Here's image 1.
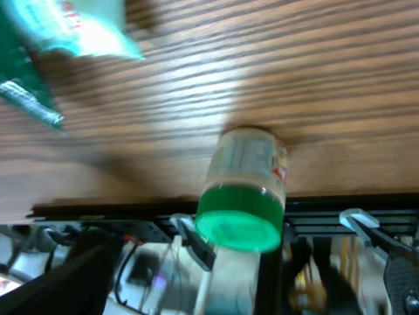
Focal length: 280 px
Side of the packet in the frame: left.
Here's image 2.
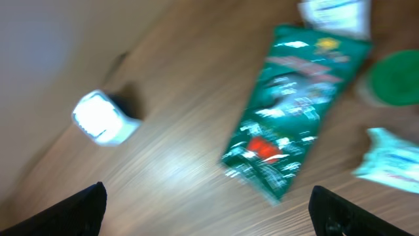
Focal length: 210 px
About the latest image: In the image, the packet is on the right.
